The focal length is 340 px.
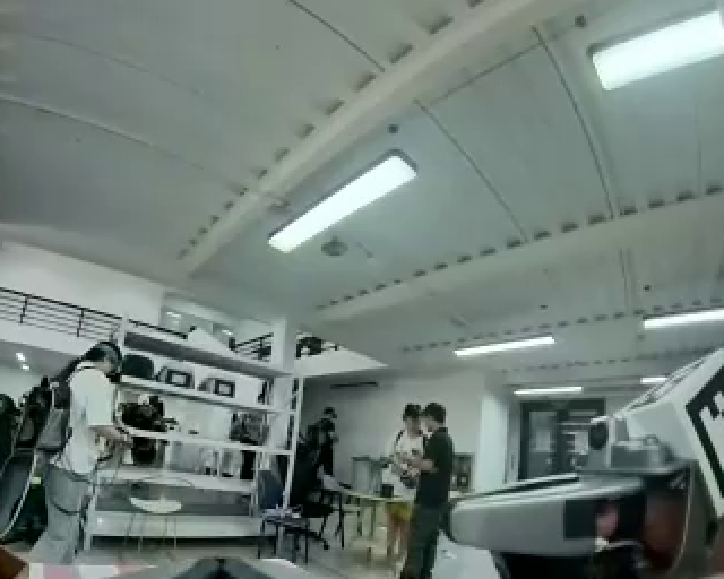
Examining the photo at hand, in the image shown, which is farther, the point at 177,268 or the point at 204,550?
the point at 177,268

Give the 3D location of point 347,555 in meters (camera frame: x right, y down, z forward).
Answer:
(0.061, 2.646, 2.896)

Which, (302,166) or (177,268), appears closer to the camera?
(302,166)

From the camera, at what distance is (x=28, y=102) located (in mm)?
1296

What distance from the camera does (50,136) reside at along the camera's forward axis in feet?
5.662

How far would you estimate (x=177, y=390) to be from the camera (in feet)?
8.286

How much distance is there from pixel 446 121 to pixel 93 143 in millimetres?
2243

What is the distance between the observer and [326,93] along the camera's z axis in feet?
6.391

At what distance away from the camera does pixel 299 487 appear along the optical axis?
3.429 metres

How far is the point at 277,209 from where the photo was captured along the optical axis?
280.8 cm

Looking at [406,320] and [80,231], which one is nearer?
[80,231]

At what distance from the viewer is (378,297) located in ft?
13.399

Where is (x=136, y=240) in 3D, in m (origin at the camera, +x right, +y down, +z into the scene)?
(-2.142, -0.612, 2.971)

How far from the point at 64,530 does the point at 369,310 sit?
3.721m

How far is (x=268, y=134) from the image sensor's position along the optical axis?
2.159m

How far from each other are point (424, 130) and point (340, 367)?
4052 mm

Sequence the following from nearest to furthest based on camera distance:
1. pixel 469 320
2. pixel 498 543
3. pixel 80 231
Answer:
pixel 498 543 < pixel 80 231 < pixel 469 320

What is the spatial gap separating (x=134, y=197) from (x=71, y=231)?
2.878 feet

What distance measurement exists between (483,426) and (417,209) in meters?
4.360

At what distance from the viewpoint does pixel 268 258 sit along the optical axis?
3473 mm

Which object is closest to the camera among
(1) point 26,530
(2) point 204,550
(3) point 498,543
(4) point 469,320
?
(3) point 498,543

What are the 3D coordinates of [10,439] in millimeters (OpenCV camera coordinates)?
(-2194, 854, 1238)

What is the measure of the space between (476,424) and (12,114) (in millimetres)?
6805
